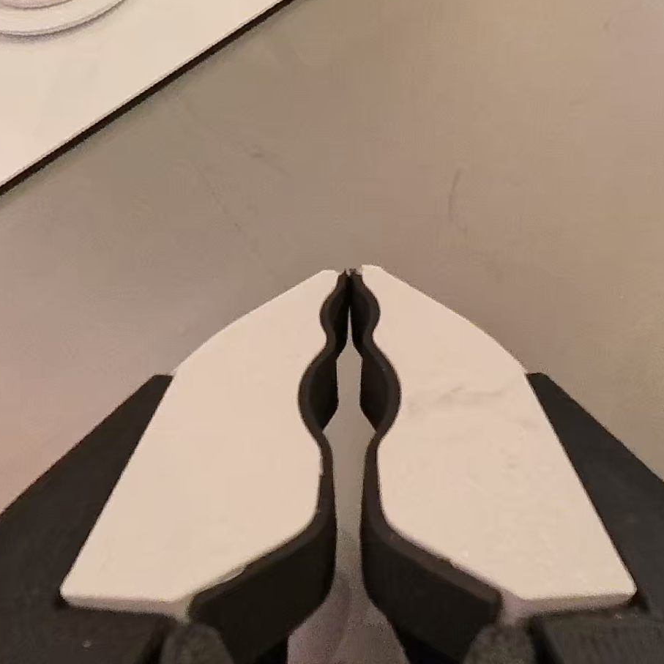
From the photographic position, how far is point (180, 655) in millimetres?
59

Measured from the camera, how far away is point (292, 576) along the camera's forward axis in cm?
6.9

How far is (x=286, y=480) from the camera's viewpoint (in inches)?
3.03

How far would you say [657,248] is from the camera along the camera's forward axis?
6.84 inches

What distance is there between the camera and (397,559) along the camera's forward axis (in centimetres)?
6.9

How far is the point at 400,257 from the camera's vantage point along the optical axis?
0.602ft

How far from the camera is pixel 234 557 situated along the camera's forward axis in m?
0.07

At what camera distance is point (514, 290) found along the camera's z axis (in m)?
0.17
